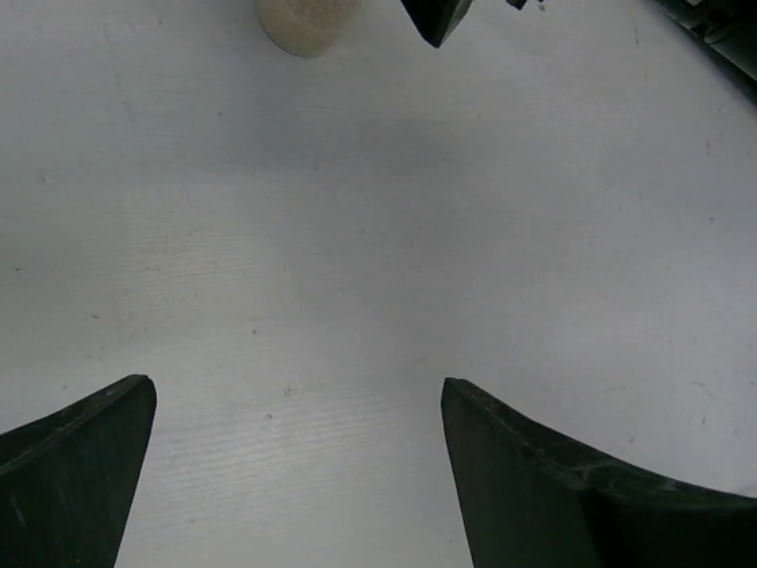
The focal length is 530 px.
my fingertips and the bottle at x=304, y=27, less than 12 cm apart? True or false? False.
